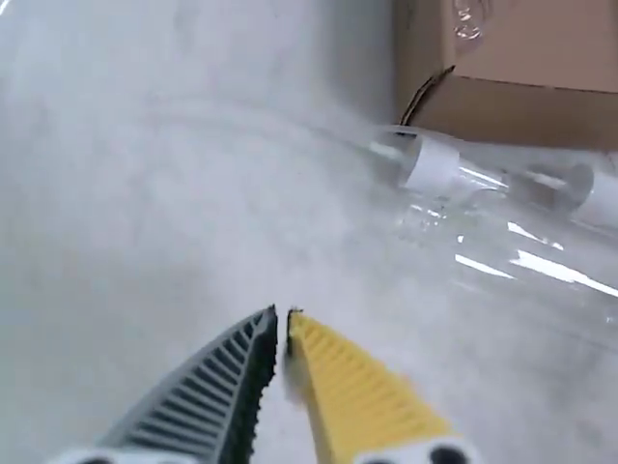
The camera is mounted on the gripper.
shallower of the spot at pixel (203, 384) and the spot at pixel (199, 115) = spot at pixel (203, 384)
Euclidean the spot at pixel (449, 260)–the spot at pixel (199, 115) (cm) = 12.2
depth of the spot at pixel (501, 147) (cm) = 19.7
